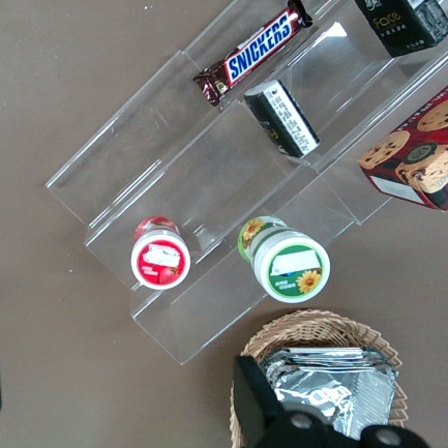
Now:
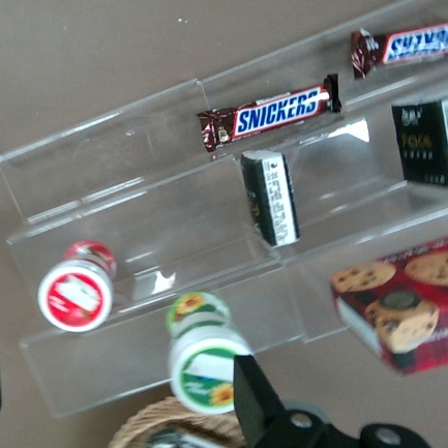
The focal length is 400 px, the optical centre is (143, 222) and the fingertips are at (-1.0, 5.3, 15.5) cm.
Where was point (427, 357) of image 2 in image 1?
out of view
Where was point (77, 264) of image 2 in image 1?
[151, 234]
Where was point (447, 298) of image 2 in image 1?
out of view
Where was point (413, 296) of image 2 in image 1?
[429, 145]
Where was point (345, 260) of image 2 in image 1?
[365, 143]
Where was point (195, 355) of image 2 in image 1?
[272, 259]
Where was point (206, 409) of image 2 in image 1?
[299, 298]
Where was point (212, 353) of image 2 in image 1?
[286, 252]
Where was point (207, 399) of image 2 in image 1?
[297, 289]
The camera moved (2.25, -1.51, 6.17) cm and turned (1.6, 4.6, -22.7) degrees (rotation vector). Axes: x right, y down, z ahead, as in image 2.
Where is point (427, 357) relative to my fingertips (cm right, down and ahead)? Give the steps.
In image 1: out of view, so can't triangulate
Depth by eye ≈ 24.7 cm
Right of the camera ≈ 17.8 cm
Down from the camera ≈ 8.5 cm
Offset = (right, down, depth) − fingertips = (17.8, 8.5, 24.7) − (-1.0, 5.3, 15.5) = (18.8, 3.2, 9.2) cm
If I closed now, would that point be between the fingertips? no
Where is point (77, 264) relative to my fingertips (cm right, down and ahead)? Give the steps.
In image 1: (151, 234)
Lens distortion: small
With the camera's turn undone = (151, 234) rotated by (-1.6, -4.6, 22.7) degrees = (112, 241)
Parallax in x = 112 − 77 = 35 px
Pixels from centre = 112 − 143 = -31 px
Depth = (focal length × move right − pixels from centre × move ahead) / parallax = (400 × 2.25 − (-31) × 6.17) / 35 = (900 − (-191.27)) / 35 = 1091.27 / 35 = 31.2 cm
Right of the camera = (x − centre x) × depth / focal length = (77 − 143) × 31.2 / 400 = -5.1 cm
Down from the camera = (y − centre y) × depth / focal length = (264 − 222) × 31.2 / 400 = 3.3 cm
Offset = (right, down, depth) − fingertips = (-5.1, 3.3, 31.2) − (-1.0, 5.3, 15.5) = (-4.1, -2.0, 15.7) cm
If I closed now, would that point be between the fingertips? no
